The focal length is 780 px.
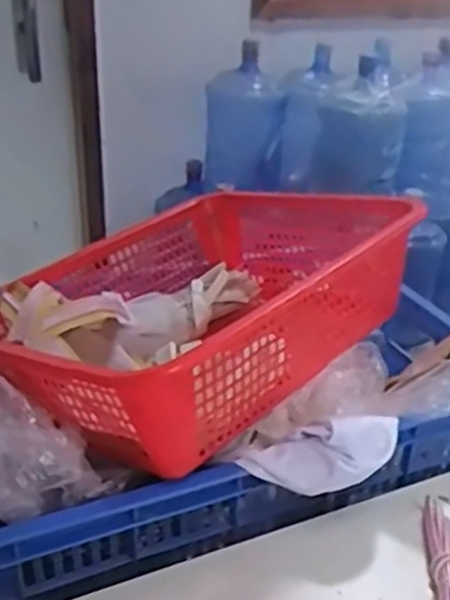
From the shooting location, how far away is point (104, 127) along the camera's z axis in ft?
7.734

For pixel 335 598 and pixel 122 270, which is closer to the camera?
pixel 335 598

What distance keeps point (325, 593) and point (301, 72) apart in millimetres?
1917

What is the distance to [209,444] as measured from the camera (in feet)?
2.077

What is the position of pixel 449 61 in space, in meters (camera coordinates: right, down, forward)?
(0.713, -0.752, 2.523)

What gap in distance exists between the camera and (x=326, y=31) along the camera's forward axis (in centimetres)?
226.1

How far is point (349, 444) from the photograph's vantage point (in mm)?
663

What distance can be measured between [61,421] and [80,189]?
209.0 cm

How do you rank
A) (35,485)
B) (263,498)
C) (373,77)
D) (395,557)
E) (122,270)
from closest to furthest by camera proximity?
(35,485)
(395,557)
(263,498)
(122,270)
(373,77)

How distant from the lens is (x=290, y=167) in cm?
231.7

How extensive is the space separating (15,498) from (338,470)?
0.854 ft

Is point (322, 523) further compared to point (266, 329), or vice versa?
point (322, 523)

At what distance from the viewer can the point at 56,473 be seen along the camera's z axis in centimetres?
57.7

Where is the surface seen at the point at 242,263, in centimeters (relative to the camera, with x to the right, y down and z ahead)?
(2.2, -4.3, 94.0)

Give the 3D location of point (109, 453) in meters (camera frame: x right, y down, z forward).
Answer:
(-0.095, 0.126, 0.644)

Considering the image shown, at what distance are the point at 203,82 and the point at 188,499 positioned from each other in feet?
6.021

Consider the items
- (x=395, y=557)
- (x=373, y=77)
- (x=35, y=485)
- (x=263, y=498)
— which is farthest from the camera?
(x=373, y=77)

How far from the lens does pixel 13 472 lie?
1.891 ft

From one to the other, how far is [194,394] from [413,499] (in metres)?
0.266

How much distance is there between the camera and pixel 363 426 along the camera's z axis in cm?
68.1

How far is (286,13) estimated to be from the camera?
2472 millimetres

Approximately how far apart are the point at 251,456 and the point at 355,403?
0.127 m

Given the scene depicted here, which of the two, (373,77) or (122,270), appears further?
(373,77)
